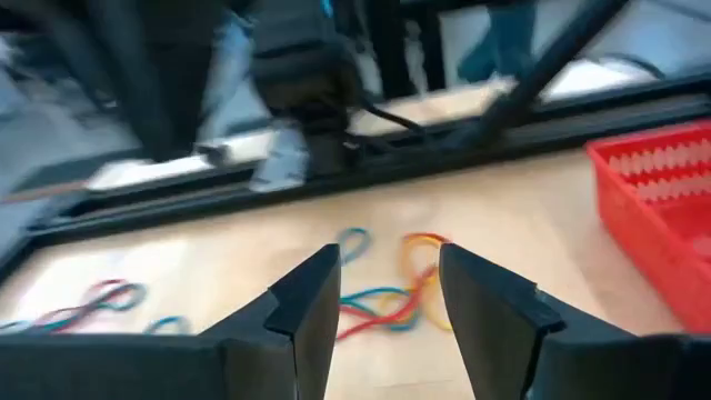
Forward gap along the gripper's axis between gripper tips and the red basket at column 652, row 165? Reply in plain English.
142 mm.
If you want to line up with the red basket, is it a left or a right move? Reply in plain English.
It's right for the red basket.
